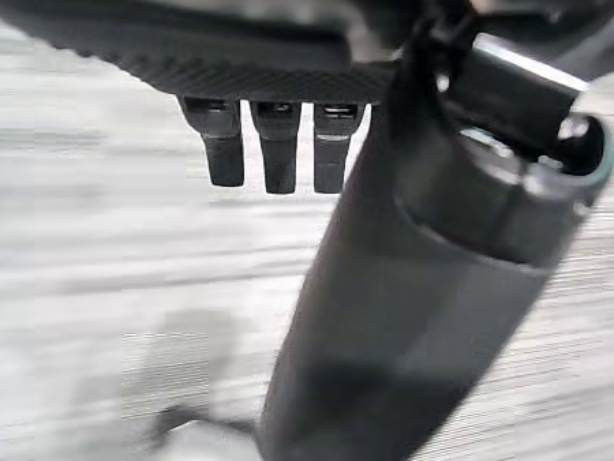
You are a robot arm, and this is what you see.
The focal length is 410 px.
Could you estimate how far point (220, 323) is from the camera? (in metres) Estimated at 0.57 metres.
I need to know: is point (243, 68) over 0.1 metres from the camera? no
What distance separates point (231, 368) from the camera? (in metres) About 0.56 metres.
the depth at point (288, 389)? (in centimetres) It's 9 centimetres away.
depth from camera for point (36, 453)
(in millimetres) Approximately 514 millimetres.
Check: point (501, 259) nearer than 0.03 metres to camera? no
